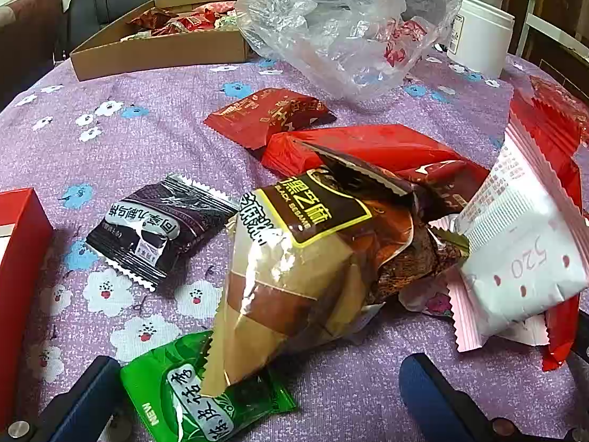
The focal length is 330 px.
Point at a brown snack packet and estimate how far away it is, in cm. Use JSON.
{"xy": [316, 238], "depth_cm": 8.4}
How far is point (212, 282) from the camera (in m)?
0.133
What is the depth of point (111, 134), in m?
0.204
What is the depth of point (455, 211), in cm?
10.6
